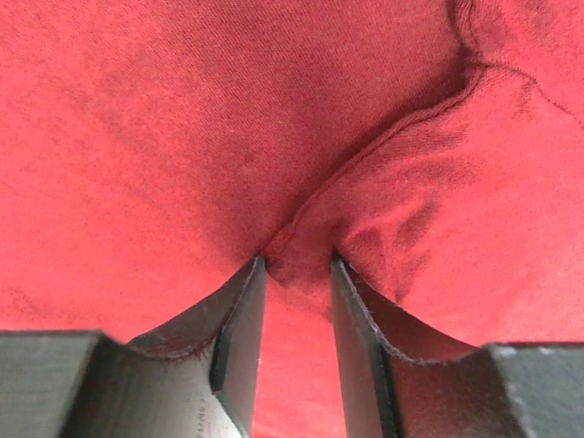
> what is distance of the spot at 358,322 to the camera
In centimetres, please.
Close to 8.5 cm.
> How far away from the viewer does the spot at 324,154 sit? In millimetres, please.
121 mm.
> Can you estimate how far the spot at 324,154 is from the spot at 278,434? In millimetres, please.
About 207 mm apart.
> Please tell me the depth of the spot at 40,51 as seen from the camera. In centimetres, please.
It's 10.0 cm away.
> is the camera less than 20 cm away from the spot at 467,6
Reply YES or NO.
YES
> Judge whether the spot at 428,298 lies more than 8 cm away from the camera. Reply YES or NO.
YES
